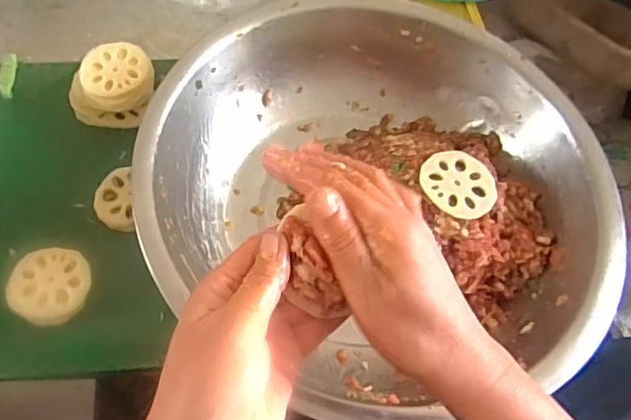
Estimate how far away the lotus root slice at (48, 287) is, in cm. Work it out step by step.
Endpoints: (5, 287), (91, 287)
True size: about 7.4 cm
Apparent size = 91 - 5 = 86 px
Focal length: about 570 px
Depth = focal length * true size / apparent size = 570 * 7.4 / 86 = 49.0 cm
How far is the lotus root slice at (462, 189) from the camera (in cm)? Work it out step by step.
Endpoints: (419, 184), (496, 184)
True size: about 6.6 cm
Apparent size = 496 - 419 = 77 px
Depth = focal length * true size / apparent size = 570 * 6.6 / 77 = 48.9 cm
